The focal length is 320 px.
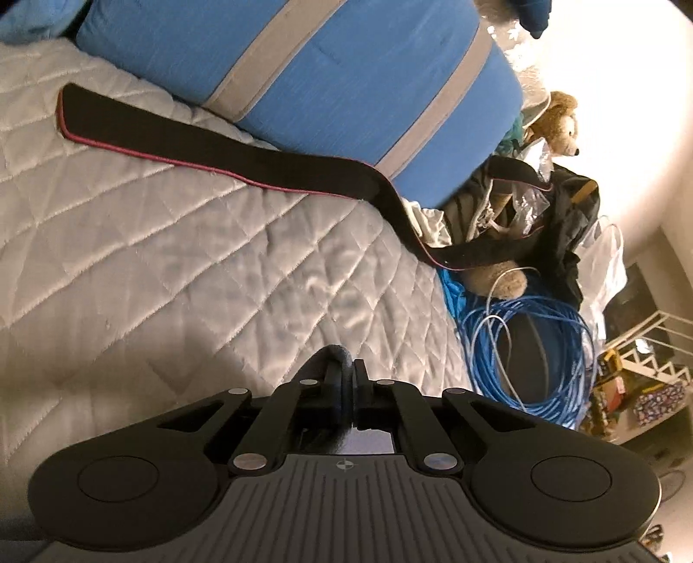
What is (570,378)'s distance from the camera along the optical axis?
48.1 centimetres

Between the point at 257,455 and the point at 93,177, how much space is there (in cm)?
20.0

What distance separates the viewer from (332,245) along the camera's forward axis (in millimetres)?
308

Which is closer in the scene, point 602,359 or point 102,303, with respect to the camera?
point 102,303

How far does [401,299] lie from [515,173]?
33.8 centimetres

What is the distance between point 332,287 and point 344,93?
0.20 m

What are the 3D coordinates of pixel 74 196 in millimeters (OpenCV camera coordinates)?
(-161, -57, 136)

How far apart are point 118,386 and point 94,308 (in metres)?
0.04

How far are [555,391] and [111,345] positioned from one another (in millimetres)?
634

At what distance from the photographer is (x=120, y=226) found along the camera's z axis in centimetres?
15.9

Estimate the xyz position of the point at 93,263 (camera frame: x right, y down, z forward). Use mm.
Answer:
(-135, -16, 136)

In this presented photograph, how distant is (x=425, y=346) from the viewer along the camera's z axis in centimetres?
37.0

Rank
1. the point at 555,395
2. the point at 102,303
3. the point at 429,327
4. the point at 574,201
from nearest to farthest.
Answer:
the point at 102,303 → the point at 429,327 → the point at 555,395 → the point at 574,201

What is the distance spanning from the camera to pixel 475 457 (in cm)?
6.7

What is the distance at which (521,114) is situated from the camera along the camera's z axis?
505 mm

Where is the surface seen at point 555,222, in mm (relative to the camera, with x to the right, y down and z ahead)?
(416, -138, 528)

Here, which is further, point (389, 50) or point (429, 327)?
point (429, 327)

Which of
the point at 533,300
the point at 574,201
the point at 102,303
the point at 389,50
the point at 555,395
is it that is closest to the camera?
the point at 102,303

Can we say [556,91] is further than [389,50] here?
Yes

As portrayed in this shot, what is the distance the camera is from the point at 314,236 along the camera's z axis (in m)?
0.30

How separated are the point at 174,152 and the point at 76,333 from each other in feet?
0.52

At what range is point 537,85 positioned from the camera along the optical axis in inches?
19.97

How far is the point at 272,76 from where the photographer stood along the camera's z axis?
0.25 metres
